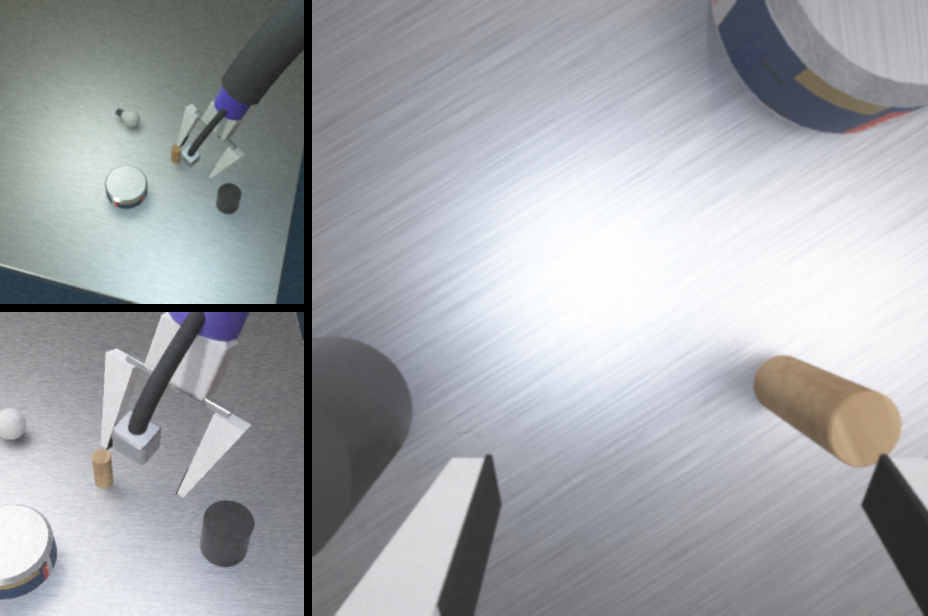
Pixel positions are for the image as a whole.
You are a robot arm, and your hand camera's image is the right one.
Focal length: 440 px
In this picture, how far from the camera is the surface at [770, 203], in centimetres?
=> 14.7 cm.
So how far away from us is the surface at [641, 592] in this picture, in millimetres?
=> 157 mm.
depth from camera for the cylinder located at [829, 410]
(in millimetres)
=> 114 mm.
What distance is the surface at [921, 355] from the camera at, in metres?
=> 0.163 m.
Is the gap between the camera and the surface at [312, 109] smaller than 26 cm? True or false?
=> True.
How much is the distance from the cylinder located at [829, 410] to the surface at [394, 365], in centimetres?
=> 12.4 cm.
